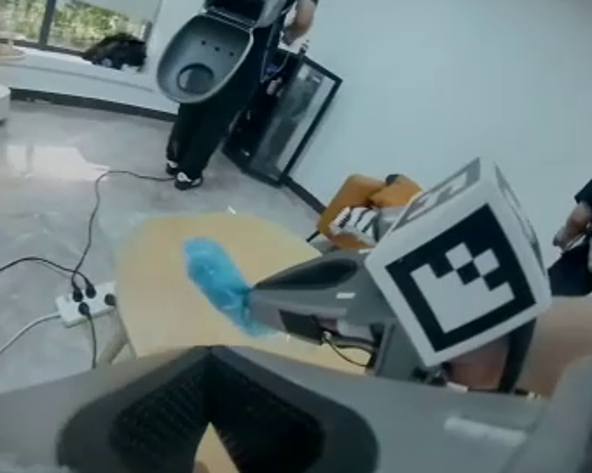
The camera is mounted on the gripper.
(1) Give a pixel on a power strip, and its distance along the optical axis in centimetres.
Solution: (x=84, y=302), 56 cm
(2) Locate the wrapper and estimate the distance from the camera (centimetres).
Solution: (x=215, y=276), 21 cm
